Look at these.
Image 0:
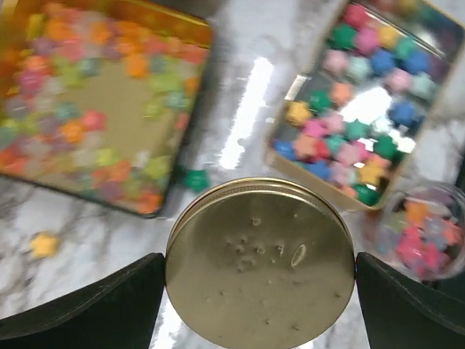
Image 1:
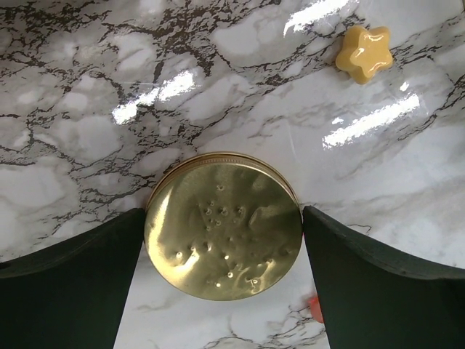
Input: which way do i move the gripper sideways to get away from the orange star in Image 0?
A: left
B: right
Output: A
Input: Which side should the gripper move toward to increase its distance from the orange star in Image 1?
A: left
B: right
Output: A
